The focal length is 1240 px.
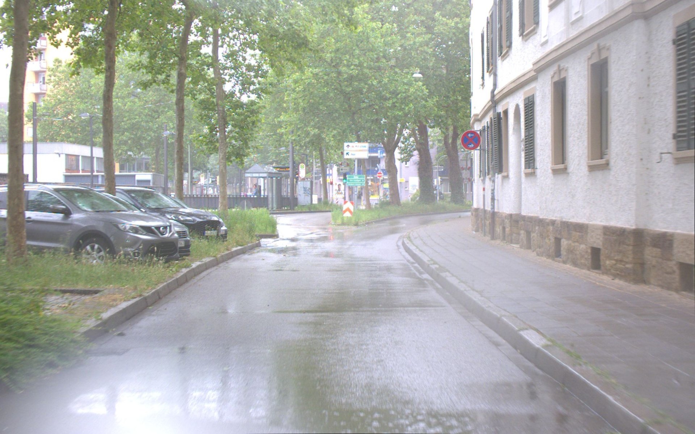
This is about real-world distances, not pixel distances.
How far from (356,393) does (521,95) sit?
2051 centimetres

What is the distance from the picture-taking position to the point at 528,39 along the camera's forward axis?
92.9ft

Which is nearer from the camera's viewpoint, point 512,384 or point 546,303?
point 512,384

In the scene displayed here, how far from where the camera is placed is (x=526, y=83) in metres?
28.1

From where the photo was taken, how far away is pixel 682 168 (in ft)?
51.0

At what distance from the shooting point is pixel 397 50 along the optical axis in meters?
75.2

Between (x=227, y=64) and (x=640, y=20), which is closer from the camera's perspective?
(x=640, y=20)

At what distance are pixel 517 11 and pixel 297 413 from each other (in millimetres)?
23229

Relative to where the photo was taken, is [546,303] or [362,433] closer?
[362,433]

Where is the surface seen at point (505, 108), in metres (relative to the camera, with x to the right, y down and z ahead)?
(4.17, -2.70, 32.26)

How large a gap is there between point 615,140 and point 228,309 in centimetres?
688

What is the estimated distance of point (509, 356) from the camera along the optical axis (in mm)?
11827

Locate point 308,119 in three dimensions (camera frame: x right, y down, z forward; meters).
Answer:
(-2.18, -5.47, 73.17)

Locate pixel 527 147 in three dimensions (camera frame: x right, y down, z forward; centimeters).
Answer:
(425, -150, 2891)

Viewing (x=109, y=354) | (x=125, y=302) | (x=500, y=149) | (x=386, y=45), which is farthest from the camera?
(x=386, y=45)

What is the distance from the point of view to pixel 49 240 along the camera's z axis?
22.1 m

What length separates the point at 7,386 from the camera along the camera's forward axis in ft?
32.1

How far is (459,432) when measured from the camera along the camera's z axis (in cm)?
836

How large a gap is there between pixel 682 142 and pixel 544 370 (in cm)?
579

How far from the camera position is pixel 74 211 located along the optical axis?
21864mm

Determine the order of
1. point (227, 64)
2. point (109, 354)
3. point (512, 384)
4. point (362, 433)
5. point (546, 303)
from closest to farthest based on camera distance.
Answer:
point (362, 433)
point (512, 384)
point (109, 354)
point (546, 303)
point (227, 64)

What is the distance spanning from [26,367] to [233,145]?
3692 centimetres

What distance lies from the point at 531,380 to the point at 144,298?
302 inches
